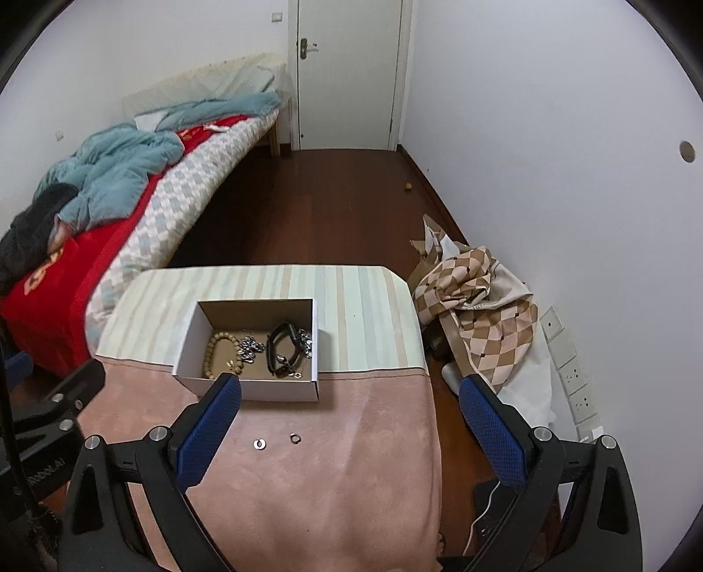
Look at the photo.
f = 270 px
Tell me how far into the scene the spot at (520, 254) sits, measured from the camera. Its depth is about 80.7 cm.
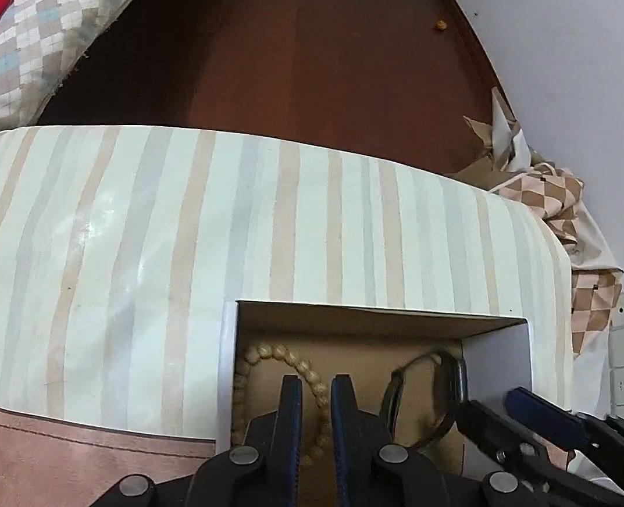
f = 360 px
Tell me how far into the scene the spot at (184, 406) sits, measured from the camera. Its depth is about 19.1 cm.
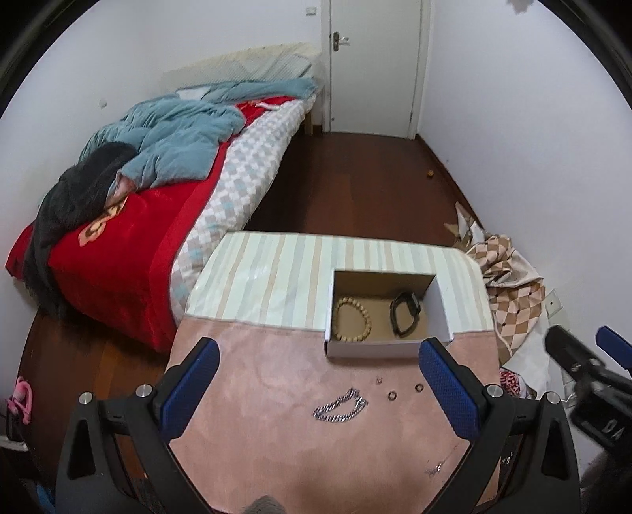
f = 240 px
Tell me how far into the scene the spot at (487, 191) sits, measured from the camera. Its depth is about 105.8 cm.
